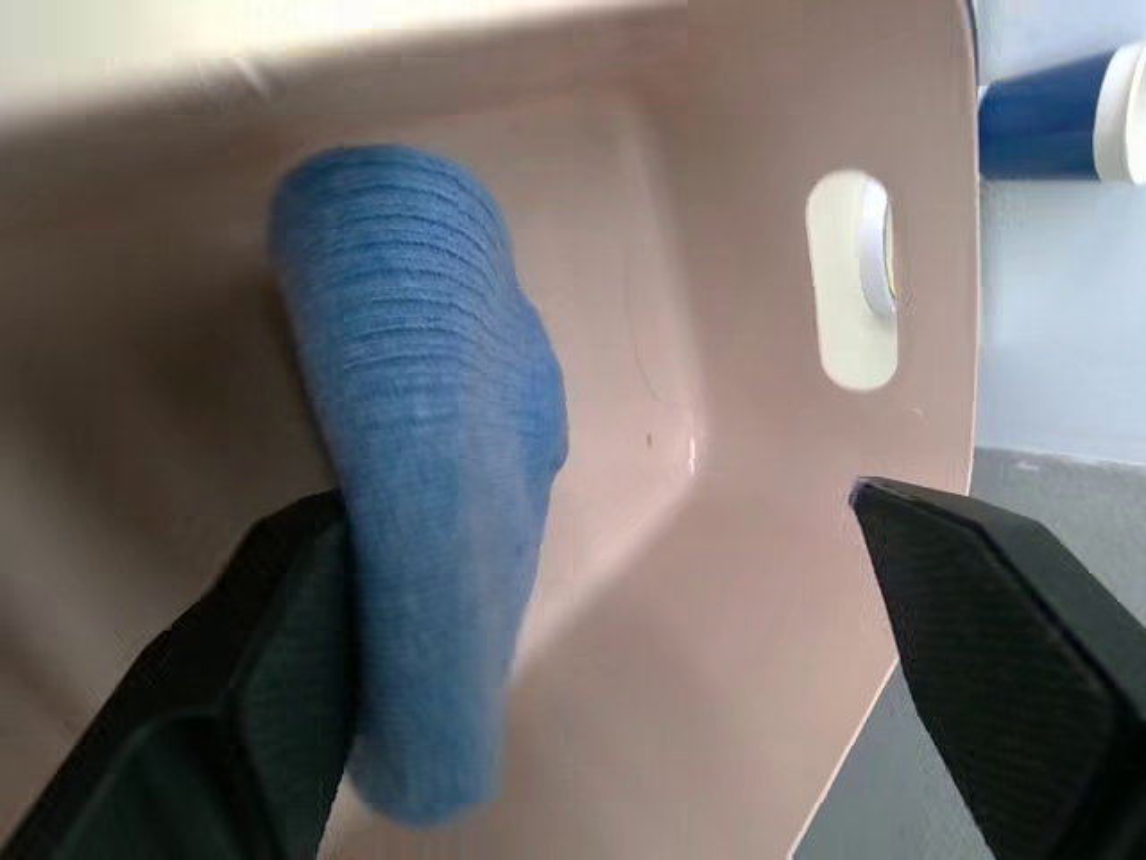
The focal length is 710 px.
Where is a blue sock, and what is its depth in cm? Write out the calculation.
Position in the image: (428, 448)
Edge pixels: (392, 145), (488, 794)
Apparent span = sqrt((488 - 392)^2 + (794 - 145)^2) = 656 px
True span: about 7.9 cm
Distance = focal length * true span / apparent span = 710 * 7.9 / 656 = 8.6 cm
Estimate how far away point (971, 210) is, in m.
0.185
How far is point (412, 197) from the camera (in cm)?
8.4
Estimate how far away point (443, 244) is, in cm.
8.5
